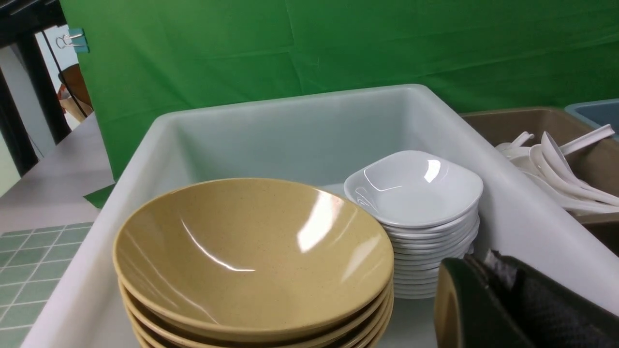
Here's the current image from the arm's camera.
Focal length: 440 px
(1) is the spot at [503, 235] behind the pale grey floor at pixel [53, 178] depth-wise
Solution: no
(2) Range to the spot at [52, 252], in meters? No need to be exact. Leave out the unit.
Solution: 0.63
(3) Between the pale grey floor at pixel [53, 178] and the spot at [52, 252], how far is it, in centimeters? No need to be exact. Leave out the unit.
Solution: 28
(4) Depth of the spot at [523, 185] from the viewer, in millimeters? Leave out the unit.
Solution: 404
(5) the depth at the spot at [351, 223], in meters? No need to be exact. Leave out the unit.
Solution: 0.42
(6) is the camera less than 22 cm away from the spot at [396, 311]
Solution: no
